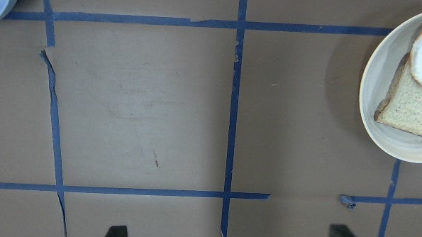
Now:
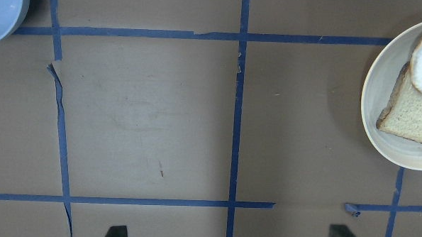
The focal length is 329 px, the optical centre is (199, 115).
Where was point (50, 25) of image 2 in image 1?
[42, 10]
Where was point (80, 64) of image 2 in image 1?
[73, 51]
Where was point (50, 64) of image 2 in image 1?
[42, 51]
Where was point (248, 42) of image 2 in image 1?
[246, 30]
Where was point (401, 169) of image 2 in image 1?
[398, 162]
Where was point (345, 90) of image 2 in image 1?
[344, 81]
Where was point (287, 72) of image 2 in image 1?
[285, 61]
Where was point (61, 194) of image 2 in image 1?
[54, 183]
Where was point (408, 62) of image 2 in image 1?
[408, 53]
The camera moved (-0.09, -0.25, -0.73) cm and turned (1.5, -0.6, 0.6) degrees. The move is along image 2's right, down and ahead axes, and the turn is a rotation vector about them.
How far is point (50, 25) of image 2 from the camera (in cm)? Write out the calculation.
Match in image 1: (42, 10)
Lens distortion: small
Corrected for the turn = (42, 10) rotated by (-1.5, 0.6, -0.6) degrees = (46, 22)
Disparity in x = 46 - 50 = -4 px, too small to triangulate
Depth ≈ 42.0 cm
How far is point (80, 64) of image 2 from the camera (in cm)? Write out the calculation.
Match in image 1: (73, 51)
Lens distortion: small
Corrected for the turn = (73, 51) rotated by (-1.5, 0.6, -0.6) degrees = (77, 61)
Disparity in x = 77 - 80 = -3 px, too small to triangulate
Depth ≈ 43.2 cm
